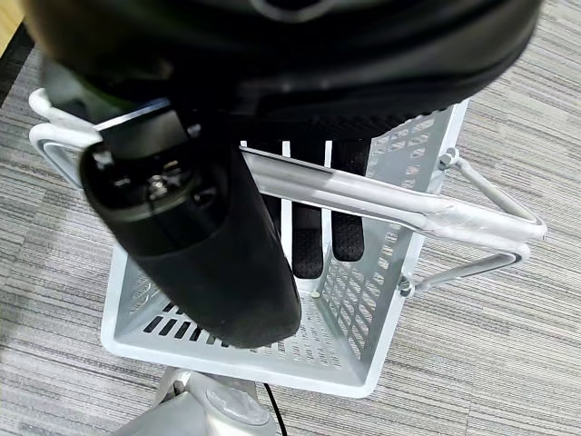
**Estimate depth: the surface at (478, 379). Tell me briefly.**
About 23.2 inches.

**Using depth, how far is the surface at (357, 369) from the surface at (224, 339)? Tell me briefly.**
roughly 9.6 inches

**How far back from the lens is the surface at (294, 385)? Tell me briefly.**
Close to 10.8 inches.

